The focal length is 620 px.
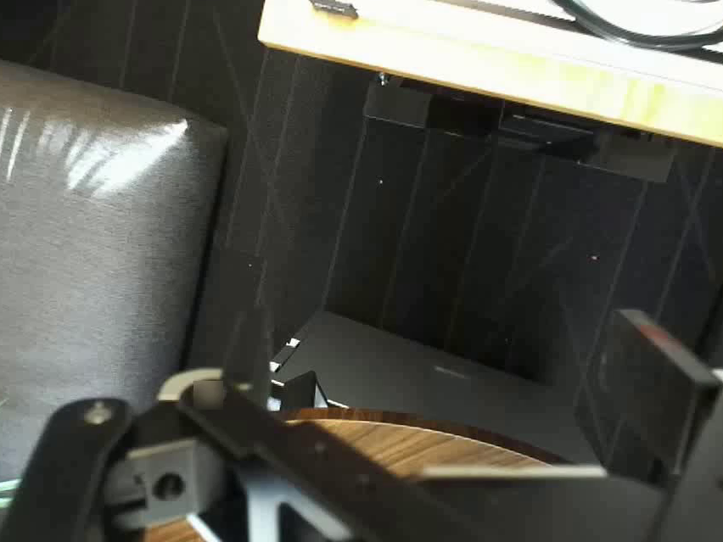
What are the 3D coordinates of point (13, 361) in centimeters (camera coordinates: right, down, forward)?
(-66.8, 17.4, 115.3)

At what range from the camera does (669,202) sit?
1.394 metres

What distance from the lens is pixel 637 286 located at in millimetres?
1426

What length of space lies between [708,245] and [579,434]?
50.5cm

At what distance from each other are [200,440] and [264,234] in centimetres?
139.5

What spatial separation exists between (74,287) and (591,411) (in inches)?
45.23

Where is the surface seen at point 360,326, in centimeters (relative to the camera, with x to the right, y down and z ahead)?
(-0.4, 12.8, 145.0)

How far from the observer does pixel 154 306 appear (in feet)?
3.918

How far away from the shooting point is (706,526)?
0.255ft

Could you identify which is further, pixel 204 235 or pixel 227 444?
pixel 204 235

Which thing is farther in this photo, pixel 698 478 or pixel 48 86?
pixel 48 86

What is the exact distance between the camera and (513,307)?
1.453 m

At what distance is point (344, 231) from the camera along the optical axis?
1460 millimetres

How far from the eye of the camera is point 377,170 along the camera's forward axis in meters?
1.435

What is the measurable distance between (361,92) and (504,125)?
32.5 centimetres

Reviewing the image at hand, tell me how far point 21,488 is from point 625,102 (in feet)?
1.961

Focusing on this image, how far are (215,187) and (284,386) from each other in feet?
1.784

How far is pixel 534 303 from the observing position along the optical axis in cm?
144.9

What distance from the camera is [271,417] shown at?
0.344 ft

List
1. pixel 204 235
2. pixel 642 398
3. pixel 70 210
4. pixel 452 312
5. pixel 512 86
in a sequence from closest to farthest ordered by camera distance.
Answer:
pixel 642 398 → pixel 512 86 → pixel 70 210 → pixel 204 235 → pixel 452 312

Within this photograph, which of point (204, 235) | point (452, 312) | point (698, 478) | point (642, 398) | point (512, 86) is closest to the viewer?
point (698, 478)

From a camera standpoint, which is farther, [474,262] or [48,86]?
[474,262]

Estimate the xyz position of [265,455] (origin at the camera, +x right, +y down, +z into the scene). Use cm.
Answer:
(-1.4, 2.7, 9.0)
